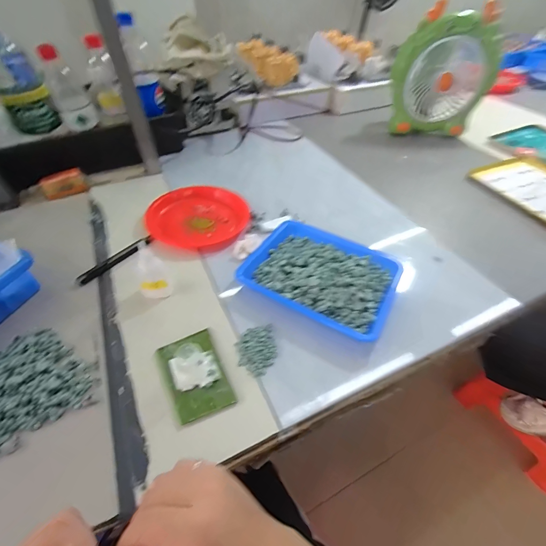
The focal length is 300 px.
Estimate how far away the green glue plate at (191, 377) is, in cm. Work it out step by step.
Opposite edges: (177, 340), (209, 415)
Physical size: about 9.6 cm
Size in the image = sqrt((209 - 177)^2 + (415 - 340)^2) = 82 px
Distance = focal length * physical size / size in the image = 300 * 9.6 / 82 = 35.1 cm
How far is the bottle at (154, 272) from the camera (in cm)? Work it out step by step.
Opposite edges: (148, 246), (156, 299)
Physical size: about 7.3 cm
Size in the image = sqrt((156 - 148)^2 + (299 - 246)^2) = 54 px
Distance = focal length * physical size / size in the image = 300 * 7.3 / 54 = 40.6 cm
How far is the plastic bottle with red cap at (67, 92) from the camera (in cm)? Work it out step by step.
Opposite edges: (45, 43), (86, 130)
Physical size: about 19.3 cm
Size in the image = sqrt((86 - 45)^2 + (130 - 43)^2) = 96 px
Distance = focal length * physical size / size in the image = 300 * 19.3 / 96 = 60.3 cm
